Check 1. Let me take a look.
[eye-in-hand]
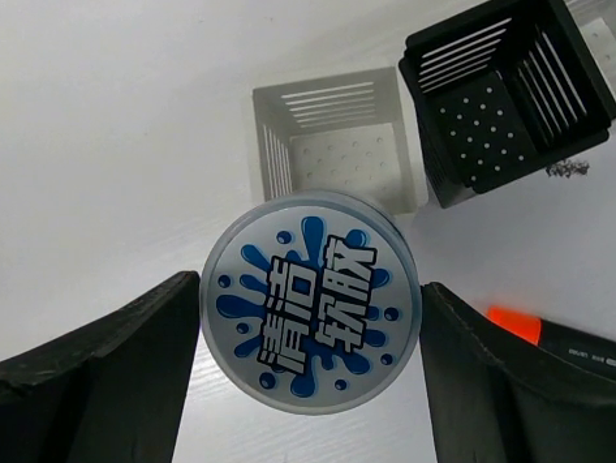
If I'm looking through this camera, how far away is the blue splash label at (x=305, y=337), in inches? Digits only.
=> 5.4
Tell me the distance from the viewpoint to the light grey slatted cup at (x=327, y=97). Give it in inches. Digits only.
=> 11.0
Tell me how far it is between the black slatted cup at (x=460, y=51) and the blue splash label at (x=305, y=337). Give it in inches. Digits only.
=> 8.1
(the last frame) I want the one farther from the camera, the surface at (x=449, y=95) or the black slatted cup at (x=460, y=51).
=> surface at (x=449, y=95)
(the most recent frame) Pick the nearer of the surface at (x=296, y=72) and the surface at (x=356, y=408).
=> surface at (x=296, y=72)
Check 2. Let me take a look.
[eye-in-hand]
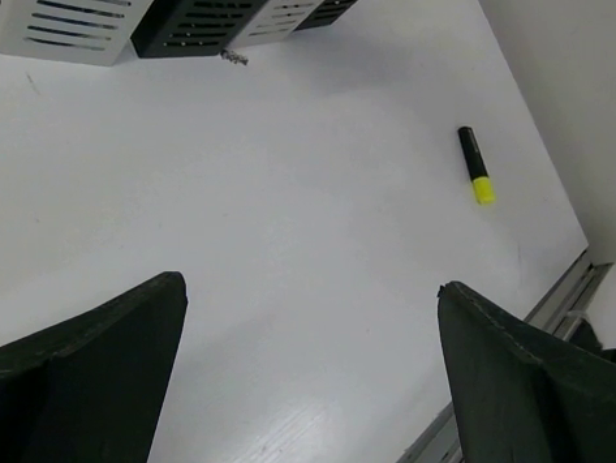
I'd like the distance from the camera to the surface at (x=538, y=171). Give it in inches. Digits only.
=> 31.1
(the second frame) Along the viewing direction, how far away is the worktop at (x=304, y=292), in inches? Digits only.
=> 17.0
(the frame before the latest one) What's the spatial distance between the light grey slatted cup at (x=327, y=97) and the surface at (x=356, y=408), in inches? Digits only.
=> 8.2
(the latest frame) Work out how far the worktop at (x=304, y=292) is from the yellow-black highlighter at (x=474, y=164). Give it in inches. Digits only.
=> 13.3
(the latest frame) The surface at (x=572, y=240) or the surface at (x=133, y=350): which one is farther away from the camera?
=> surface at (x=572, y=240)
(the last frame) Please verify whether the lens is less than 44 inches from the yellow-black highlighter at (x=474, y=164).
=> yes
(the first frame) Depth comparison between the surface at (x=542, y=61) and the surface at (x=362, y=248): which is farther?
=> surface at (x=542, y=61)
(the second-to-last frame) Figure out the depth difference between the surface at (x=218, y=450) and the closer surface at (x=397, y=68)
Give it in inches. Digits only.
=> 4.3
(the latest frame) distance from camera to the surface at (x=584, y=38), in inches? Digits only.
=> 31.1
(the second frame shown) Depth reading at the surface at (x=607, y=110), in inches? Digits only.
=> 31.4
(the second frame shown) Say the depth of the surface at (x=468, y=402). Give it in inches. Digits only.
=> 4.6
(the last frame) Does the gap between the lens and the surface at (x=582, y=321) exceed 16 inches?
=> yes
